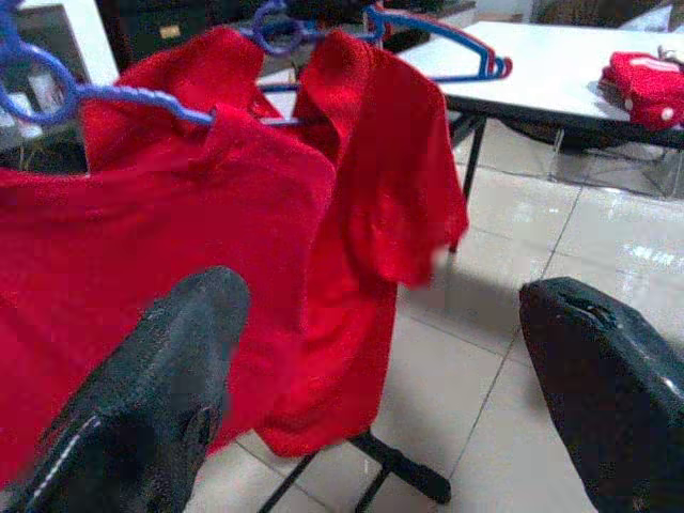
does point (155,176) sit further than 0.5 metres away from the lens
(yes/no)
No.

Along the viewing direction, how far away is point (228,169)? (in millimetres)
It's 259 millimetres away.

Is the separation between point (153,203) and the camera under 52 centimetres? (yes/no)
Yes.

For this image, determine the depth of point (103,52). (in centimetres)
Its depth is about 85.4 centimetres.

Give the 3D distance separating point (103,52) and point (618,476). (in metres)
It's about 1.043 metres.

